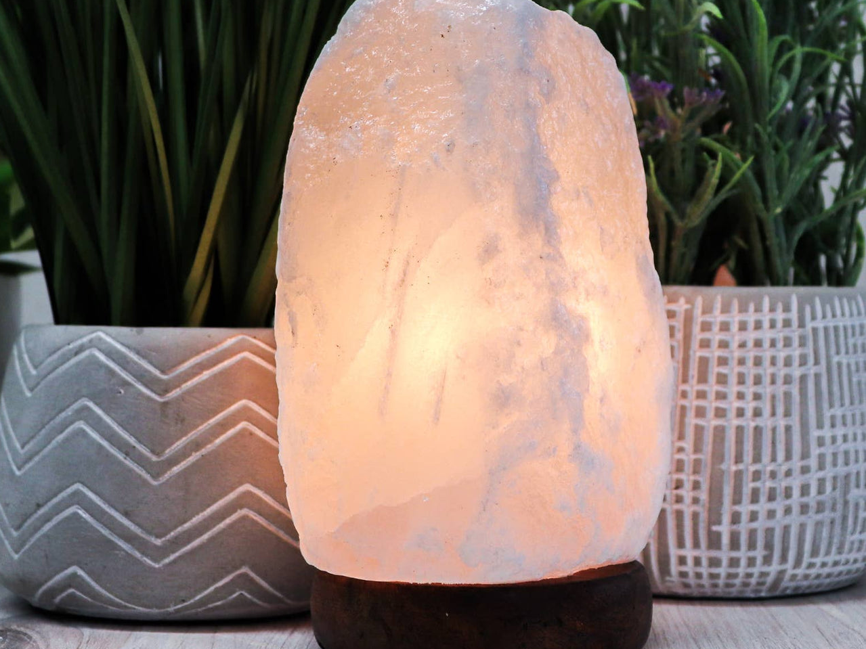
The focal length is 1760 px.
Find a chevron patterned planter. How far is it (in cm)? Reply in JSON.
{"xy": [144, 475], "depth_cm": 51.9}
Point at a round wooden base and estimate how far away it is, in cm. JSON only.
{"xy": [485, 622], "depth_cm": 45.7}
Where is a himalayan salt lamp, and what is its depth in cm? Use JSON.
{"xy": [470, 342], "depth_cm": 45.5}
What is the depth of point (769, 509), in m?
0.55
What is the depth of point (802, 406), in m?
0.56
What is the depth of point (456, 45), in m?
0.47
